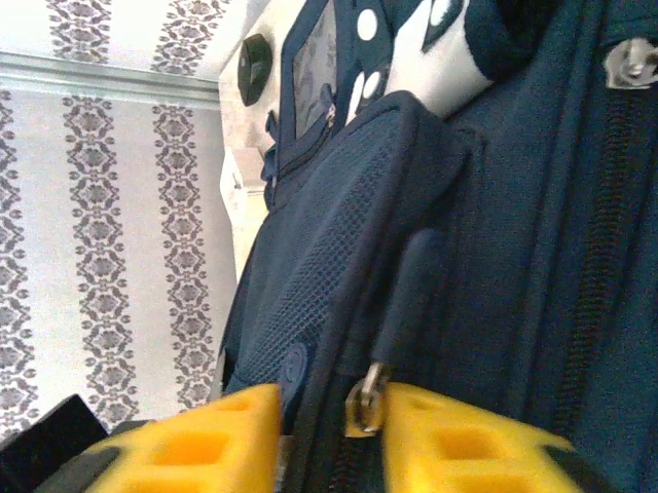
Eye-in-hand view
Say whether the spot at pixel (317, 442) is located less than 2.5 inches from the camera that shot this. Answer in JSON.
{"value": false}
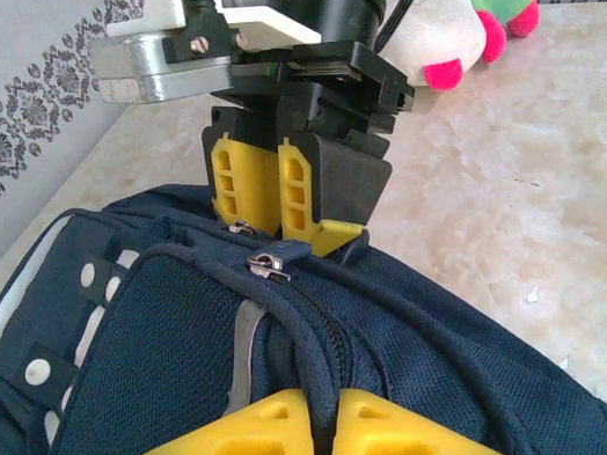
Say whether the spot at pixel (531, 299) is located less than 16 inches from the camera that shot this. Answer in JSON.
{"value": true}
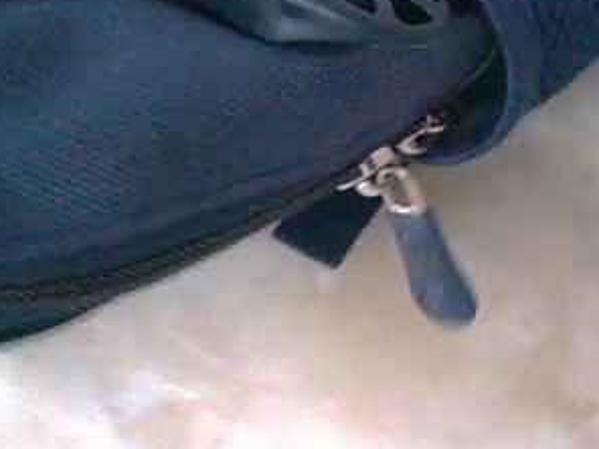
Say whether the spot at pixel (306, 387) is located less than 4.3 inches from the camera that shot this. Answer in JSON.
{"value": false}
